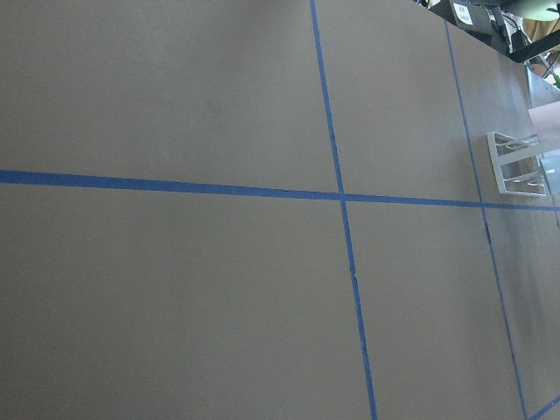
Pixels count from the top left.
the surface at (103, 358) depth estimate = 12.6 in
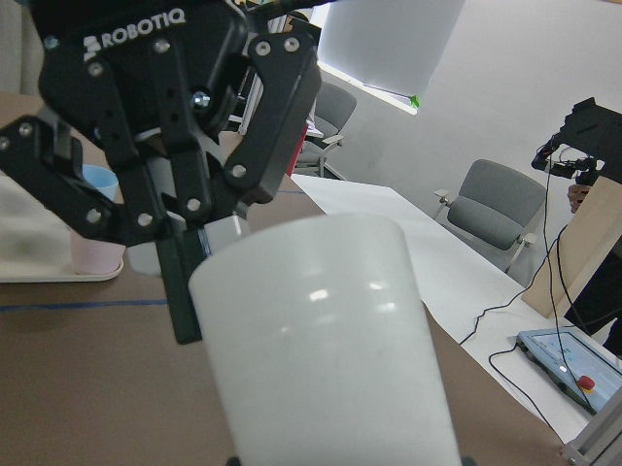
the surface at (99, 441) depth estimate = 15.9 in
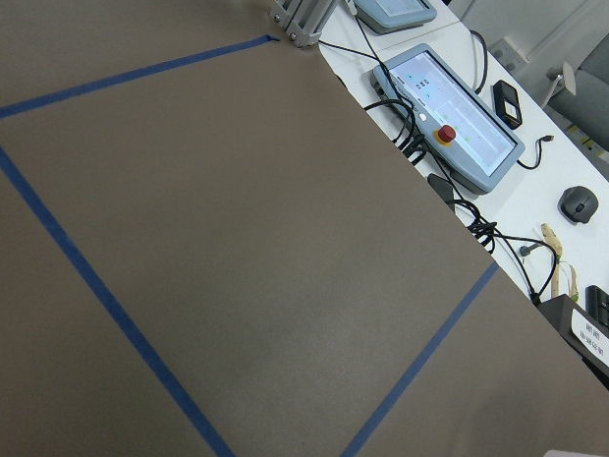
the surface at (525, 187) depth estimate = 35.3 in
